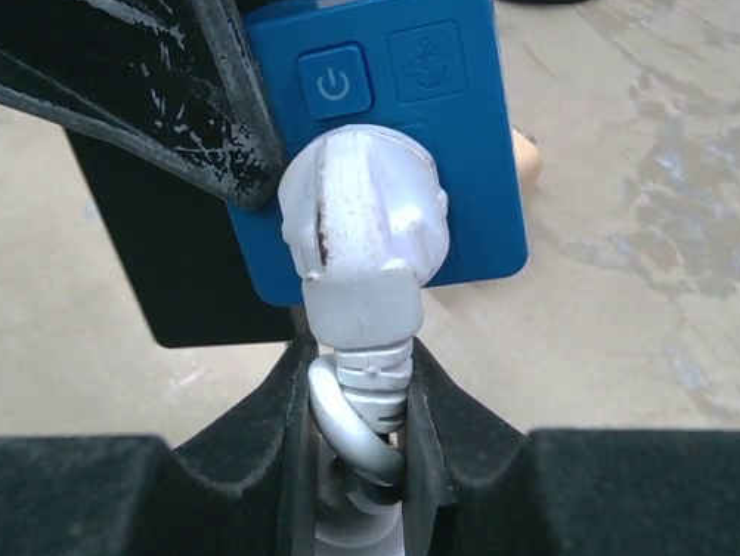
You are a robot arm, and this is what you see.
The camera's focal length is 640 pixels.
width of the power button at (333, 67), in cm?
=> 1.2 cm or so.
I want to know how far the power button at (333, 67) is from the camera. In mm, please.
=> 116 mm, roughly.
